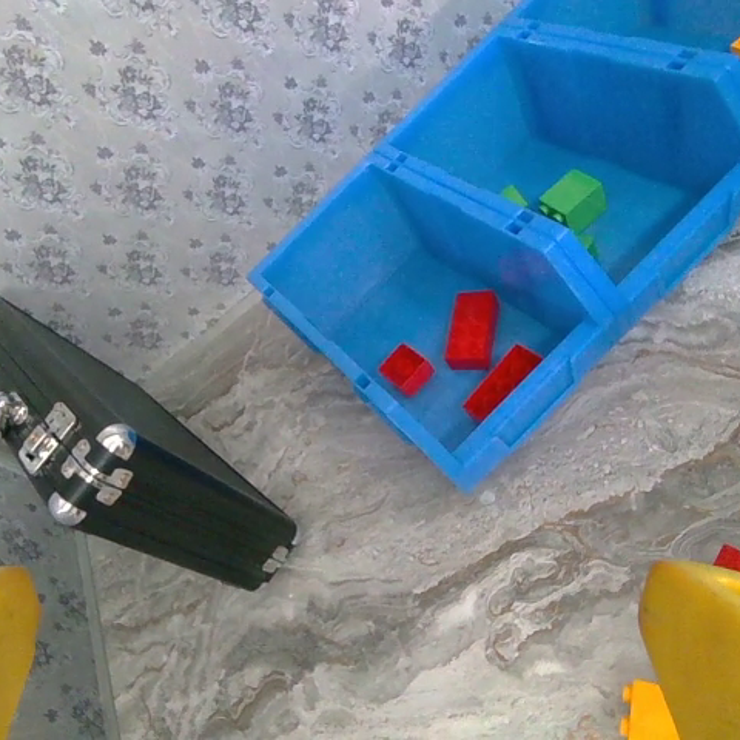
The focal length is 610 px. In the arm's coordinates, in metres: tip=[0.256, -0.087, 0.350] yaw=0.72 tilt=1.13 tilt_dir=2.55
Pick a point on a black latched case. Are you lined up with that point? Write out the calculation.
Black latched case: pixel (122, 474)
Where the gripper would land if lowered straight down: below the picture
Gap right in the picture ≈ -0.207 m
Gap up in the picture ≈ 0.125 m
Picture right, in the arm's axes = (cos(yaw), sin(yaw)) = (cos(0.72), sin(0.72)) = (0.752, 0.659)
Picture up, in the arm's axes = (-sin(yaw), cos(yaw)) = (-0.659, 0.752)
Move = gap right × picture right + gap up × picture up = -0.207 × (0.752, 0.659) + 0.125 × (-0.659, 0.752) = (-0.238, -0.042) m
New position = tip + move = (0.256, -0.087) + (-0.238, -0.042) = (0.018, -0.129) m
Distance to move = √((-0.238)² + (-0.042)²) = 0.242 m
Lined up (within 0.02 m)? 0.242 ≥ 0.02, so no
